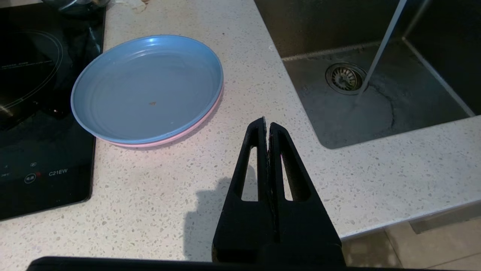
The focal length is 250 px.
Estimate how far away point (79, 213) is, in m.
0.271
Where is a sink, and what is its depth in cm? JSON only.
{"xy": [375, 113], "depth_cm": 61.6}
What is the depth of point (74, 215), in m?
0.270
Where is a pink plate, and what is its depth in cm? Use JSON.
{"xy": [180, 136], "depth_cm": 28.9}
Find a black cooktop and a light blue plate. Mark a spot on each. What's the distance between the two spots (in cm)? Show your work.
Black cooktop: pixel (34, 94), depth ≈ 33.9 cm
Light blue plate: pixel (146, 88), depth ≈ 33.7 cm
Difference across the image ≈ 15.9 cm
Depth difference = 33.9 − 33.7 = 0.2 cm
Distance = √(difference across the image² + depth difference²) = √(15.9² + 0.2²) = 15.9 cm
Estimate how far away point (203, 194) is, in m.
0.277
